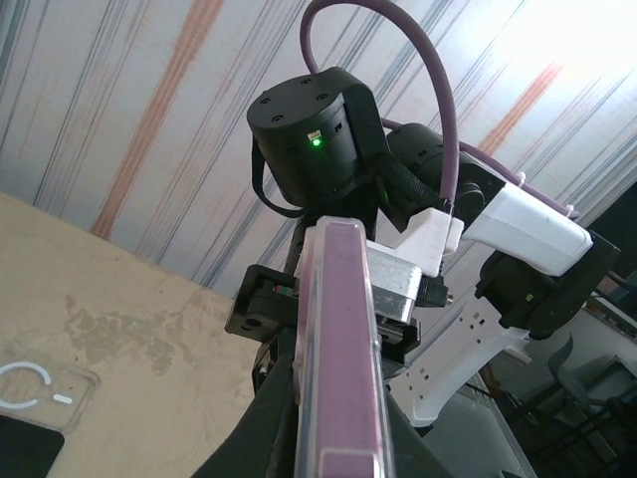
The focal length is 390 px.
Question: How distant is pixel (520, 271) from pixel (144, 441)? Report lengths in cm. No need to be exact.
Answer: About 47 centimetres, straight-line.

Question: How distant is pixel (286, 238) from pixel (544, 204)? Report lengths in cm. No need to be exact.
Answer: About 50 centimetres, straight-line.

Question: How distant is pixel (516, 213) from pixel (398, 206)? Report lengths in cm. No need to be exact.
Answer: About 14 centimetres, straight-line.

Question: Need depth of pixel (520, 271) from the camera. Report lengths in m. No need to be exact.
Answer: About 0.44 metres.

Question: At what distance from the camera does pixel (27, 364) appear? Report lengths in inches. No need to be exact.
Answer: I'd say 17 inches.

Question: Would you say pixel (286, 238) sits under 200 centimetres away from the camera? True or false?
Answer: True

